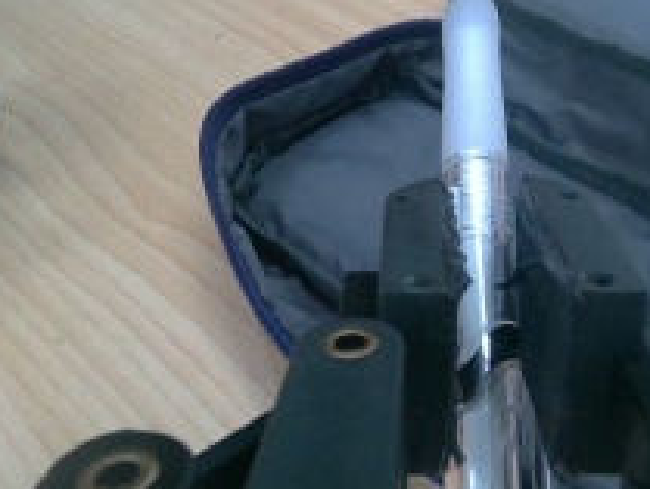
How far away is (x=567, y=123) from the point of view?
232mm

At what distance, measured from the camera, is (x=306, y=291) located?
0.692ft

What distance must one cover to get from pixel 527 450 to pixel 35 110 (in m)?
0.300

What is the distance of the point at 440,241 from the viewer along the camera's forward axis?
0.274 ft

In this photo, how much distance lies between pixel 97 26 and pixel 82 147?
95 millimetres

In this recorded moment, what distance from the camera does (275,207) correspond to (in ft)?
0.762

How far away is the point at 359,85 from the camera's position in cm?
25.7

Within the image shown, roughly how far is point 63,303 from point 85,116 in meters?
0.103

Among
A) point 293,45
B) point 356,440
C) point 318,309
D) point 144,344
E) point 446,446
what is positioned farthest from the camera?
point 293,45

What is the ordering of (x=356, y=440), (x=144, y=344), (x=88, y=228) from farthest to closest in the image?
1. (x=88, y=228)
2. (x=144, y=344)
3. (x=356, y=440)

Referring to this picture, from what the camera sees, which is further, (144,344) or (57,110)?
(57,110)

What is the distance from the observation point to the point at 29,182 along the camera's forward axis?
11.56 inches

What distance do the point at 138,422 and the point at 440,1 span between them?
0.744 ft

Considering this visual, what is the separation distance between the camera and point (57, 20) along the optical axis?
14.73 inches

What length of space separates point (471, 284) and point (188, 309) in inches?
6.31

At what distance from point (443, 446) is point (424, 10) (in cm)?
27.3

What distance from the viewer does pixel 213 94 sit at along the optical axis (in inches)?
12.03

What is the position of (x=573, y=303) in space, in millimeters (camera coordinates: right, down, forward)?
(27, 6, 70)

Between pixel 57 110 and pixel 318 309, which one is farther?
pixel 57 110

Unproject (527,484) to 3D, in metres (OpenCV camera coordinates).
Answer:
(0.024, 0.028, 0.079)

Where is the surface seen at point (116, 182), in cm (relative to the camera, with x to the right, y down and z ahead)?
(-8.1, -2.5, 28.2)

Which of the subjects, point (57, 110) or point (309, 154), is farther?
point (57, 110)

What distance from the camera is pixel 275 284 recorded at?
200 mm
